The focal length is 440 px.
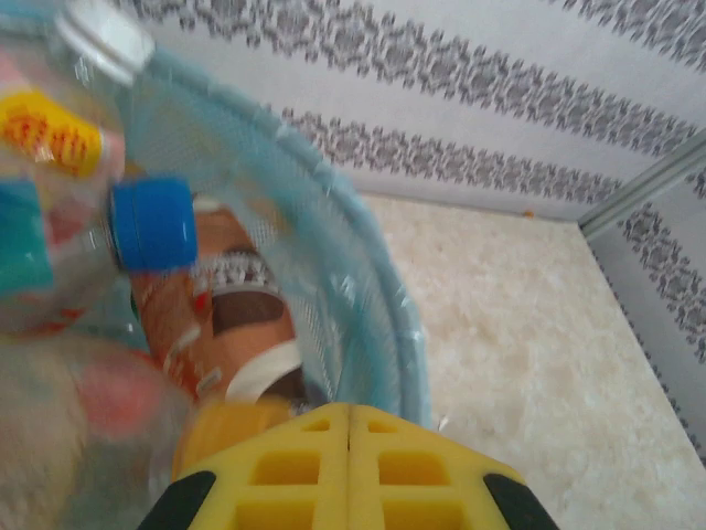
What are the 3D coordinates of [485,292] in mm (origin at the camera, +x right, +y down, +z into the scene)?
(203, 34, 628)

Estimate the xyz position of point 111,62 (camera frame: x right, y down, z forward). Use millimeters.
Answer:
(-92, -81, 168)

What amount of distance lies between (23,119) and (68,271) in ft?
0.177

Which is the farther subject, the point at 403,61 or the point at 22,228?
the point at 403,61

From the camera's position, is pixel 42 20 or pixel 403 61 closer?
pixel 42 20

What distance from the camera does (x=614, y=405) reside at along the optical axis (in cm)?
62.2

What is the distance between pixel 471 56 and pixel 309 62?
18.2 centimetres

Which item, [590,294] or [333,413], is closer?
[333,413]

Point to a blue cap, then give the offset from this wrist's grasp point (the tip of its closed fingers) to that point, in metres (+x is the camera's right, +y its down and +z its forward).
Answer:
(154, 221), offset (-0.057, -0.048, 0.034)

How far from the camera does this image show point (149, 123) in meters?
0.205

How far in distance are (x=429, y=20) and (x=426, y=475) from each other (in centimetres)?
46.0

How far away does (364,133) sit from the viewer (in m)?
0.544

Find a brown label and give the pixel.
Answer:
(237, 315)

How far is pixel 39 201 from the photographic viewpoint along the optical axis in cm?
14.0

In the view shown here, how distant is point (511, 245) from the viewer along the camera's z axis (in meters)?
0.712

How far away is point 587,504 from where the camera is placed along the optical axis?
514 mm

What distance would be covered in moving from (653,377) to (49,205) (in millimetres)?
837

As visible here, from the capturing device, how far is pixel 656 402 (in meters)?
0.665

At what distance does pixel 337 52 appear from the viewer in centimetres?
43.9
